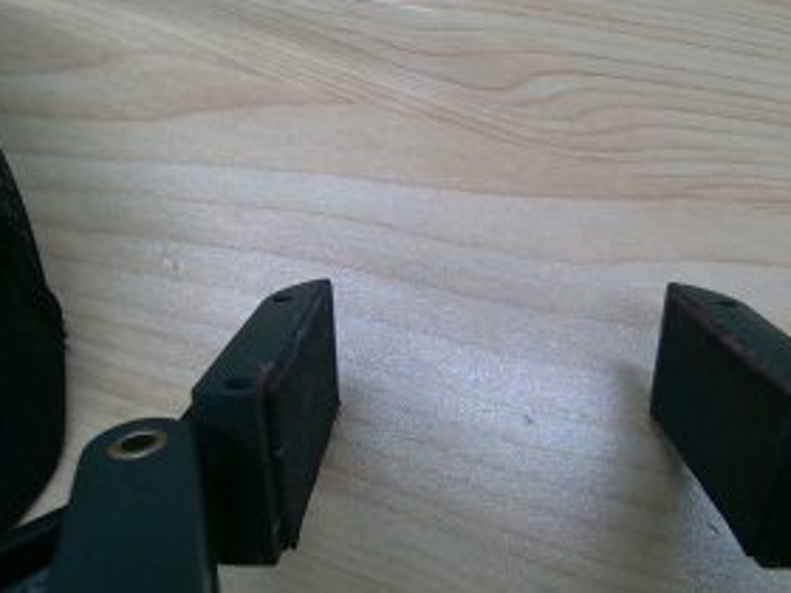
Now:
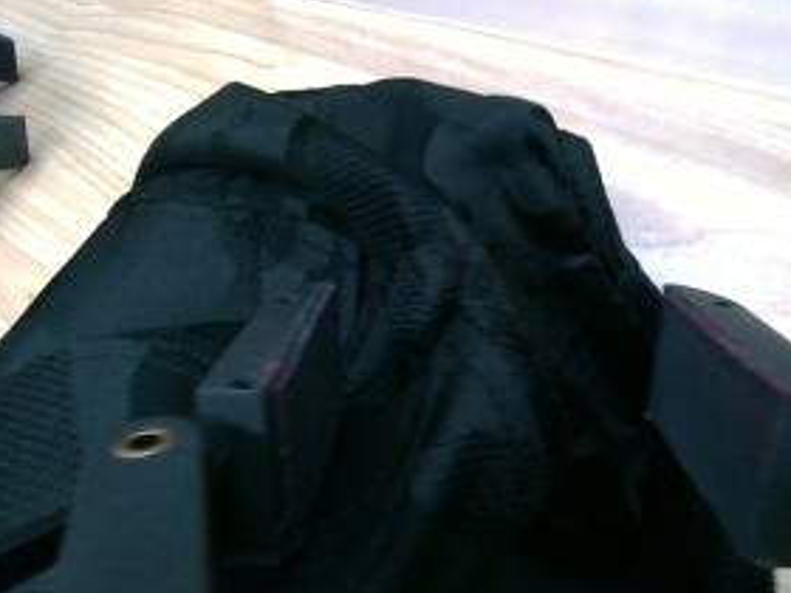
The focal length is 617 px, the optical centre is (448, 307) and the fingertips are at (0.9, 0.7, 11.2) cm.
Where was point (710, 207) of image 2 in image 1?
[119, 34]
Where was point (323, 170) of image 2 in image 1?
out of view
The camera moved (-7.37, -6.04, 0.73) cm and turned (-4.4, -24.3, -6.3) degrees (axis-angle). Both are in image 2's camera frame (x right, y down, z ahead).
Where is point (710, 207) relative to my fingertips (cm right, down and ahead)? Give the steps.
Same point in image 1: (119, 34)
Lens distortion: small
With the camera's turn undone = (119, 34) rotated by (4.4, 24.3, 6.3) degrees = (432, -10)
Shift in x = 432 - 710 = -278 px
Pixels from centre = 432 - 448 = -16 px
Depth = (focal length × move right - pixels from centre × move ahead) / shift = (617 × (-7.37) - (-16) × 0.73) / (-278) = (-4547.29 - (-11.68)) / (-278) = -4535.61 / (-278) = 16.3 cm
Right of the camera = (x - centre x) × depth / focal length = (710 - 448) × 16.3 / 617 = 6.9 cm
Down from the camera = (y - centre y) × depth / focal length = (207 - 307) × 16.3 / 617 = -2.6 cm
From the fingertips = (right, down, depth) - fingertips = (6.9, -2.6, 16.3) - (0.9, 0.7, 11.2) = (6.0, -3.3, 5.1) cm
Between the fingers? no
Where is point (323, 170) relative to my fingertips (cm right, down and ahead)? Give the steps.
Same point in image 1: out of view, so can't triangulate
Depth ≈ 11.4 cm
Right of the camera = (x - centre x) × depth / focal length = (323 - 448) × 11.4 / 617 = -2.3 cm
Down from the camera = (y - centre y) × depth / focal length = (170 - 307) × 11.4 / 617 = -2.5 cm
From the fingertips = (right, down, depth) - fingertips = (-2.3, -2.5, 11.4) - (0.9, 0.7, 11.2) = (-3.2, -3.2, 0.2) cm
Between the fingers? no
